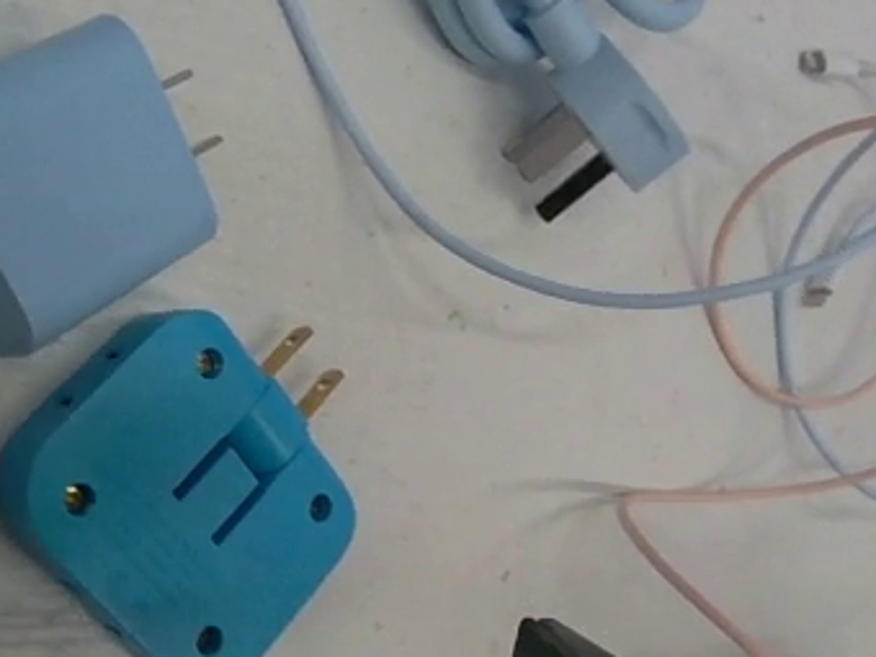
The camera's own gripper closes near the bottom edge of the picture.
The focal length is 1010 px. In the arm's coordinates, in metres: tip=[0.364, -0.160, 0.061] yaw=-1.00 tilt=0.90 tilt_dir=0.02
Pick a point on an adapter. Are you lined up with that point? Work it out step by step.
Adapter: at (168, 485)
Spot straight below the gripper: (120, 584)
Gap right in the picture ≈ 0.010 m
Gap up in the picture ≈ 0.017 m
Picture right, in the arm's axes = (cos(yaw), sin(yaw)) = (cos(-1.00), sin(-1.00)) = (0.540, -0.841)
Picture up, in the arm's axes = (-sin(yaw), cos(yaw)) = (0.841, 0.540)
Move = gap right × picture right + gap up × picture up = 0.010 × (0.540, -0.841) + 0.017 × (0.841, 0.540) = (0.020, 0.001) m
Target = tip + move = (0.364, -0.160) + (0.020, 0.001) = (0.384, -0.159) m
Distance to move = √(0.020² + 0.001²) = 0.02002 m
Lined up (within 0.02 m)? 0.02002 ≥ 0.02, so no
